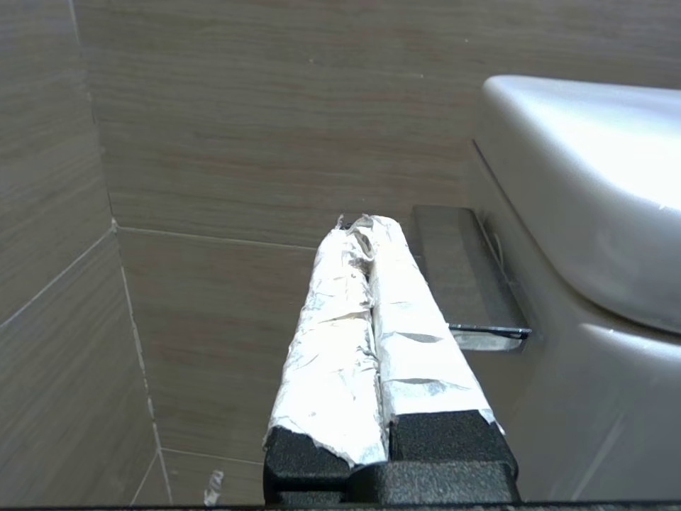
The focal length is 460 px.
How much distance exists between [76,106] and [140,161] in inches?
2.82

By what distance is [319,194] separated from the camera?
1.380ft

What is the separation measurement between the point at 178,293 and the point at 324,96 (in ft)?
0.78

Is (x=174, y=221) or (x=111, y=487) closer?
(x=174, y=221)

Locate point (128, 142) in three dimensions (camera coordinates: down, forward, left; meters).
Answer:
(-0.100, 0.400, 0.187)

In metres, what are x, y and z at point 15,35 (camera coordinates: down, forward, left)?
(-0.163, 0.331, 0.241)

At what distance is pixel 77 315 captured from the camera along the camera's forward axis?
418 millimetres

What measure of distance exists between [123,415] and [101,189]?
25.5 centimetres

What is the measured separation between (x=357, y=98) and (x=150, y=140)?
0.602 ft

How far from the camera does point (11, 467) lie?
0.34 meters

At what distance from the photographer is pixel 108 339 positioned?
1.527 ft

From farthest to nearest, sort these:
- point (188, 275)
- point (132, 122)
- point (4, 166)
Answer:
point (188, 275)
point (132, 122)
point (4, 166)

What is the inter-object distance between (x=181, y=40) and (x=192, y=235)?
0.548ft

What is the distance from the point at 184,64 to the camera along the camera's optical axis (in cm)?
36.9

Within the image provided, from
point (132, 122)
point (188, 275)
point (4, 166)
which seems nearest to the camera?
point (4, 166)

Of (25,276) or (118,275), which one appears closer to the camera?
(25,276)

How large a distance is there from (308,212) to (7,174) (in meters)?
0.24

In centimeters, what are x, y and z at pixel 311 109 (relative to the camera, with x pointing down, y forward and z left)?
(-12.2, 38.6, 2.3)

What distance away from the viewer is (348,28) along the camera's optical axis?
0.37 m

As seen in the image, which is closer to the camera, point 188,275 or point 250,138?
point 250,138

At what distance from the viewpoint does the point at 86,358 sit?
1.421 feet

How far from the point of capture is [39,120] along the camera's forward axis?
358mm

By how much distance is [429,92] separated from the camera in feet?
1.28
